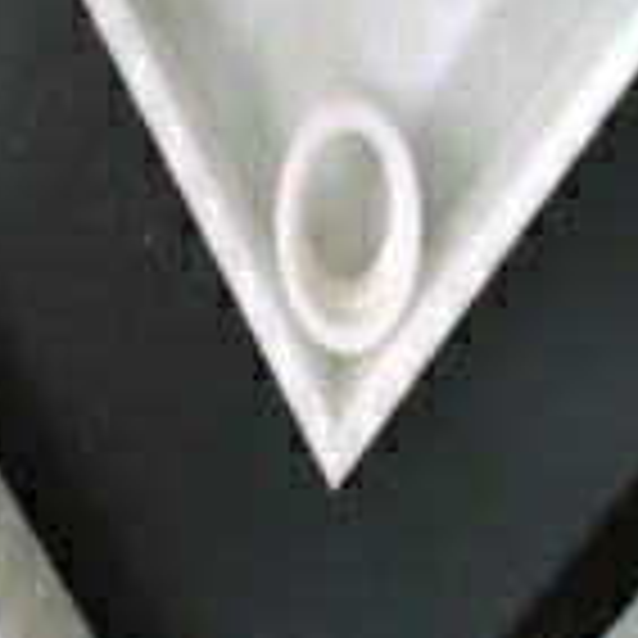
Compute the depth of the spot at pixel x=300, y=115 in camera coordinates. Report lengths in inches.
7.2
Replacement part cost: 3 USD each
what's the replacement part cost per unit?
3 USD
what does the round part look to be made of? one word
plastic
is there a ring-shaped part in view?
yes, there is
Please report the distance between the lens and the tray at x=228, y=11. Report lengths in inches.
7.0
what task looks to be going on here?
placing or picking up a part
